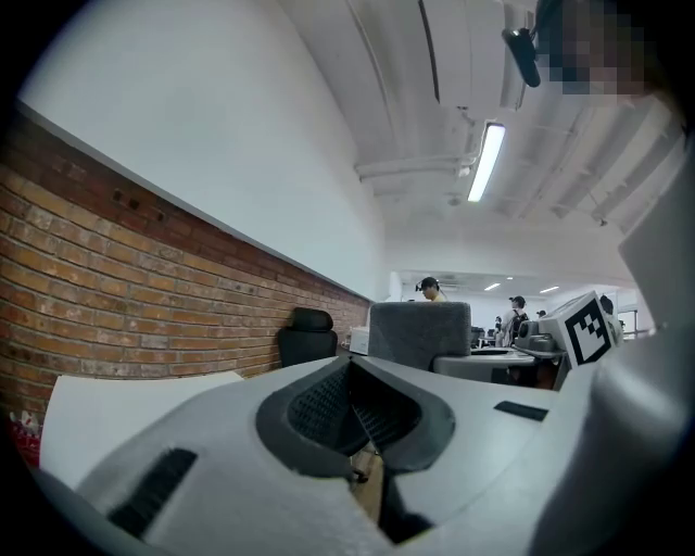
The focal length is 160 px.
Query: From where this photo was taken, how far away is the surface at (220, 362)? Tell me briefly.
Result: 0.65 meters from the camera.
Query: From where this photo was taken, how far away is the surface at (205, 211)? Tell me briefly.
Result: 0.45 meters from the camera.
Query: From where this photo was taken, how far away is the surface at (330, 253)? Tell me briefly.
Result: 1.31 meters from the camera.
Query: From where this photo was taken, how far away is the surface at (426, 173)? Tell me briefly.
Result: 1.66 meters from the camera.
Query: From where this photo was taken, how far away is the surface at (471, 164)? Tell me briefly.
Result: 1.27 meters from the camera.
